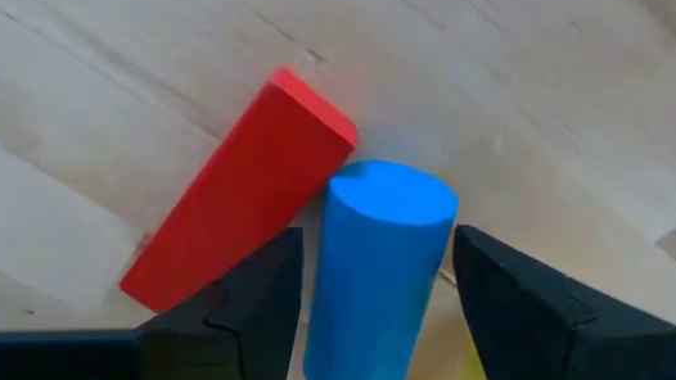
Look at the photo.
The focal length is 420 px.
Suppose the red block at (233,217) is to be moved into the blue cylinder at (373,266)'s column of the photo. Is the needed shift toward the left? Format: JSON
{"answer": "no"}
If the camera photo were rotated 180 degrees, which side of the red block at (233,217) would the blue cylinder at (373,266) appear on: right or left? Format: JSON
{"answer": "left"}
